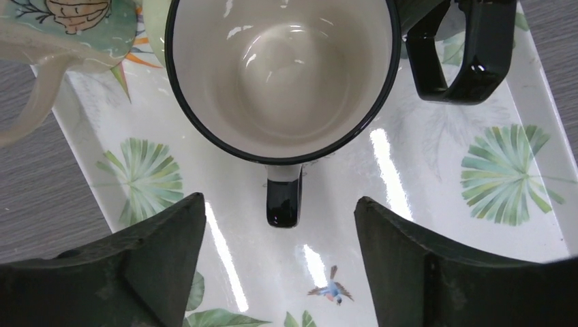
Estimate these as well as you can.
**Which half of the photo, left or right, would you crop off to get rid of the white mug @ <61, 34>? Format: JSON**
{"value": "left"}

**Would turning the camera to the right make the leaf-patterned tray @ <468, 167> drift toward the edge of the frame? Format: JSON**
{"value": "no"}

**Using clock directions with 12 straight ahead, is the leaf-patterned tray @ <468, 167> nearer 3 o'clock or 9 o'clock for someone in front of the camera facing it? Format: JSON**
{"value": "9 o'clock"}

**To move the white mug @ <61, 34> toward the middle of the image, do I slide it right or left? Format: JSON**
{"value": "right"}

